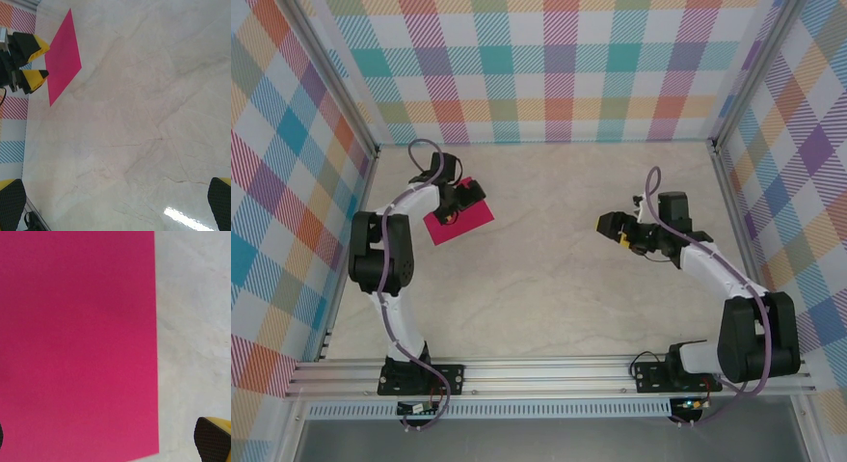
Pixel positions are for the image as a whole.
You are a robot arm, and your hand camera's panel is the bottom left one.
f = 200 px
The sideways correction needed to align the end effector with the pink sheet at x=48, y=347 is 0.031 m to the left.
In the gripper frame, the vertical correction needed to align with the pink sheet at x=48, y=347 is 0.020 m up.
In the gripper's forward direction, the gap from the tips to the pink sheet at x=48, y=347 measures 0.046 m.
